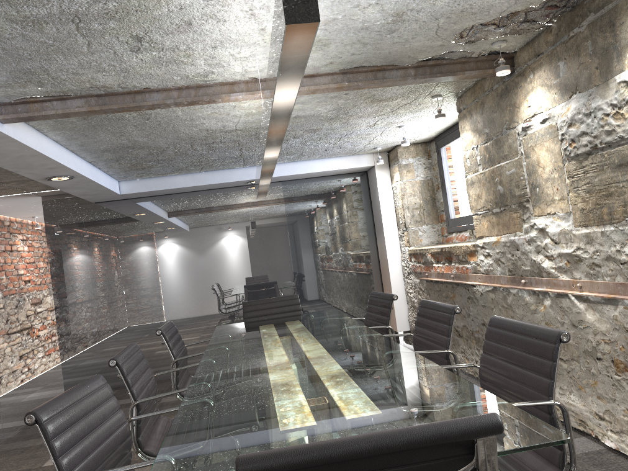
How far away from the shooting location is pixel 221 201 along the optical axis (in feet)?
20.2

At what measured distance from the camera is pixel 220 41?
8.08 feet

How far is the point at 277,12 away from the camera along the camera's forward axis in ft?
4.01

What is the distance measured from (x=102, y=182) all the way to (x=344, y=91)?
8.55 feet

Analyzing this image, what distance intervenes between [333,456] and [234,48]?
82.1 inches

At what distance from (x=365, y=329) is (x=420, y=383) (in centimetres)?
128

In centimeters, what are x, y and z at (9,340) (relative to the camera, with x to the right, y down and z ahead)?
(-261, 90, 472)

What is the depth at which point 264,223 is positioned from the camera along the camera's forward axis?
6.21 m

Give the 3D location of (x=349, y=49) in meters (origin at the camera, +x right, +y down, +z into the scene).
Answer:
(0.18, -0.93, 2.77)

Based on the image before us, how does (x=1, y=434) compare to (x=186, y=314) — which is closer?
(x=1, y=434)

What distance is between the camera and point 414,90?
145 inches

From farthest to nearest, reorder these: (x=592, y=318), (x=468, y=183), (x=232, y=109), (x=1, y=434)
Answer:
1. (x=1, y=434)
2. (x=468, y=183)
3. (x=232, y=109)
4. (x=592, y=318)

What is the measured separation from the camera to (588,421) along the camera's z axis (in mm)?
2861

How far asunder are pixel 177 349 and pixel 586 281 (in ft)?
7.60

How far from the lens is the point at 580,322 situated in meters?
2.86

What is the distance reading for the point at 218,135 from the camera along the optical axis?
423 cm

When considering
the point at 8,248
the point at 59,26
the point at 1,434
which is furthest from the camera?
the point at 8,248

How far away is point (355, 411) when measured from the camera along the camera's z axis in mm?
1535

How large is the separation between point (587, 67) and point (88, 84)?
2412mm

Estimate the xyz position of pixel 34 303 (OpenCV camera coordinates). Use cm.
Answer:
(-273, 66, 536)

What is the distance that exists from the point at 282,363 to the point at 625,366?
1589 millimetres

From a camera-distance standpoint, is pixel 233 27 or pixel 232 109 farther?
pixel 232 109
